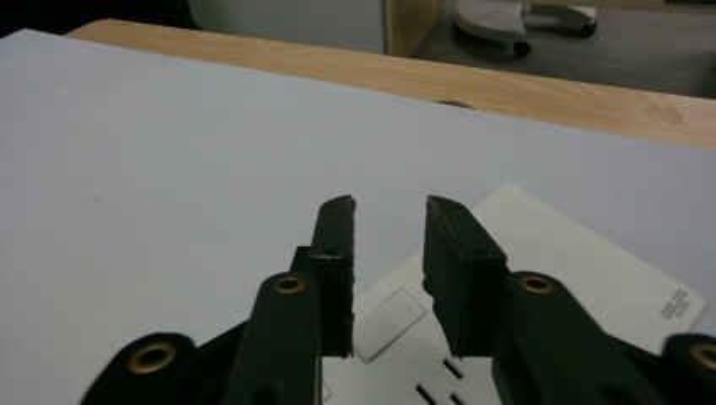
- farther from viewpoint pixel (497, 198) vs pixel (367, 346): Pixel (497, 198).
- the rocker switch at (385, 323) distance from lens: 13.3 centimeters.
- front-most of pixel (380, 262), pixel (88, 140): Pixel (380, 262).
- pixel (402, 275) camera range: 14.6 centimeters.
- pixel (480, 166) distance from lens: 22.0 centimeters.
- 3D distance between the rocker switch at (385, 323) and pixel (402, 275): 2.1 centimeters.
